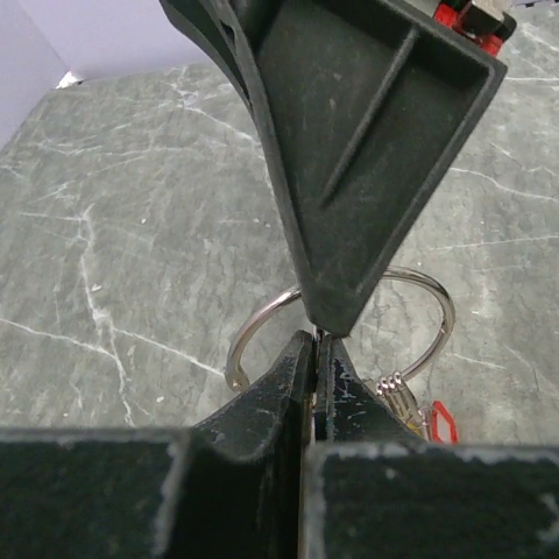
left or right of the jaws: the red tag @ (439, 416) right
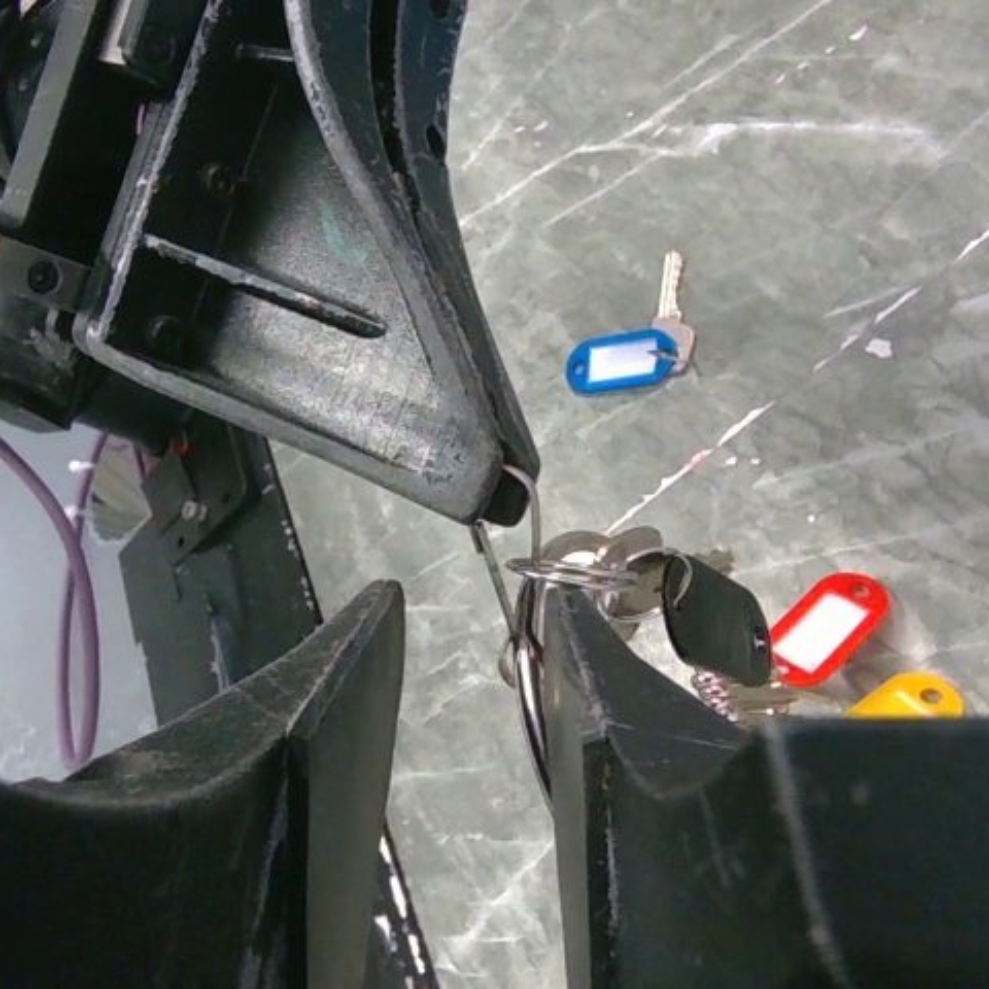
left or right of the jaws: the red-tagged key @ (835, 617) right
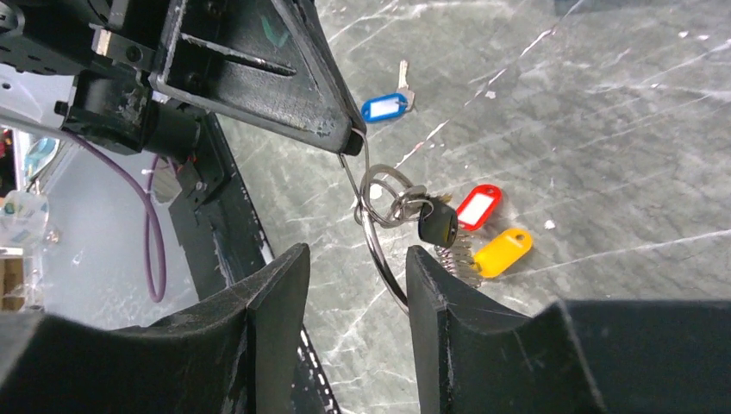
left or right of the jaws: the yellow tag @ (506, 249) right
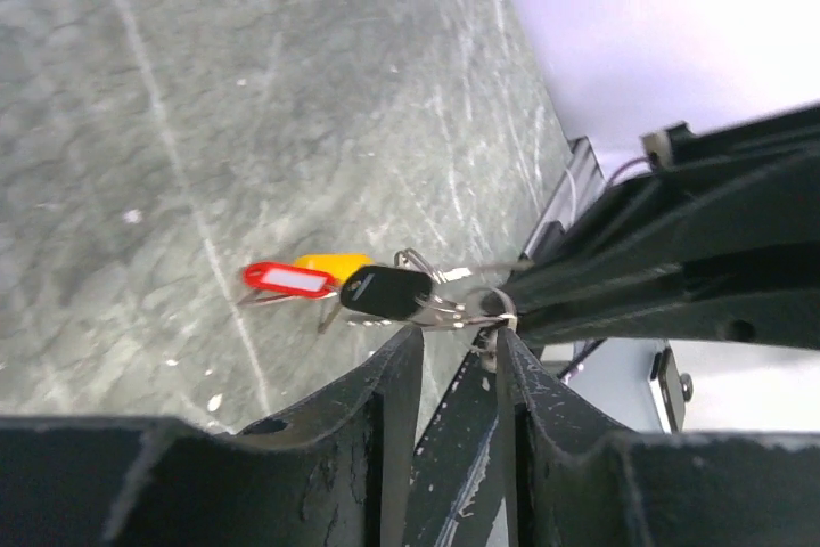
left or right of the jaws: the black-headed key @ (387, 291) left
